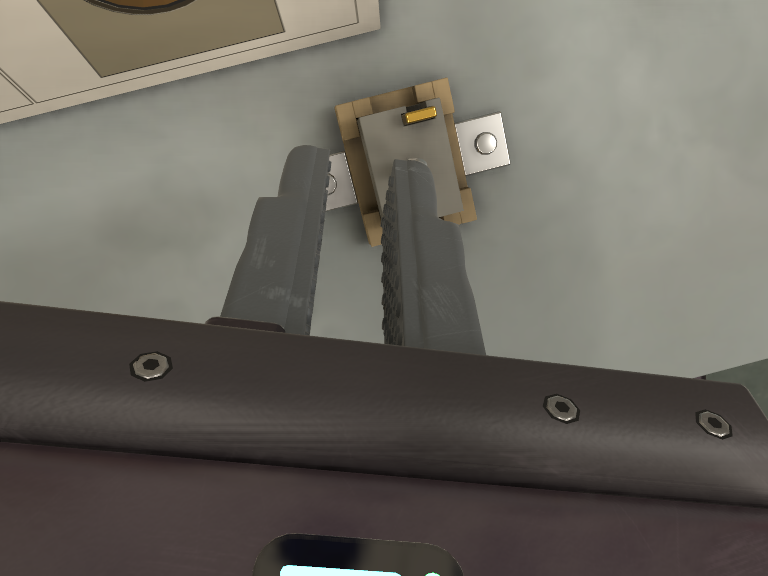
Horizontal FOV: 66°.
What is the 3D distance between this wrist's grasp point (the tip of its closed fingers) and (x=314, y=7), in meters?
0.11

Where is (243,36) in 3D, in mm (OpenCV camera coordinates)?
(-55, -98, 233)

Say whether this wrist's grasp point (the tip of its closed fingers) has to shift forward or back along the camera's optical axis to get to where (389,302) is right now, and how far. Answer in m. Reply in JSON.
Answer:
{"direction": "back", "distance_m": 0.035}

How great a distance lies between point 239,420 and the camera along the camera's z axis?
6.6 cm

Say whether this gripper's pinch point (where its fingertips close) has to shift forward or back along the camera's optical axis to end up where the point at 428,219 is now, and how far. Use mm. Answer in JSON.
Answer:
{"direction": "back", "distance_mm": 30}

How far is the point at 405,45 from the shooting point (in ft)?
0.84

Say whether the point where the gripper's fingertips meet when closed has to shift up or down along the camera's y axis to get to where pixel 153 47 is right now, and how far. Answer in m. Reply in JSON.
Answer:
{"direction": "up", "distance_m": 0.064}

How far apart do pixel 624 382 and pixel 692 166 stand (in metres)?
0.24

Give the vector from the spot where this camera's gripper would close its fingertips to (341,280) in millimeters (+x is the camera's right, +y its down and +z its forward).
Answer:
(-13, 24, 116)

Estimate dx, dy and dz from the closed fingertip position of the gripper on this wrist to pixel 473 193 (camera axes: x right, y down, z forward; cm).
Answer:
(4.8, -1.6, 11.1)

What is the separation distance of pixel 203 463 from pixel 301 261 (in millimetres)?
57

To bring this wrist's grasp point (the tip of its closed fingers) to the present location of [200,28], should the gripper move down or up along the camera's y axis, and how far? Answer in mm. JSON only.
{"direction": "up", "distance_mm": 70}

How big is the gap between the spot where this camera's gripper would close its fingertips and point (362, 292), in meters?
0.12

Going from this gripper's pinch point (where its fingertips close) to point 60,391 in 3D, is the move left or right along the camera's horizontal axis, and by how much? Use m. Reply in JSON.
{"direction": "left", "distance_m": 0.028}

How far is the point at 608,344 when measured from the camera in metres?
0.29

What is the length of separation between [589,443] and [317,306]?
21.5 centimetres

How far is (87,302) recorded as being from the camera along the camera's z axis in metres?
0.27

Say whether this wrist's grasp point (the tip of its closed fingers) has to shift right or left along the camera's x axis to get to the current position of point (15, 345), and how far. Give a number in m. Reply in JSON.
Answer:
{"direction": "left", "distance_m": 0.036}

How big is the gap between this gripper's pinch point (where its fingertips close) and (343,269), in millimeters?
117

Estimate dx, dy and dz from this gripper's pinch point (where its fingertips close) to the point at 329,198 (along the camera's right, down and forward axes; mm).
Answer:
(-17, -12, 104)
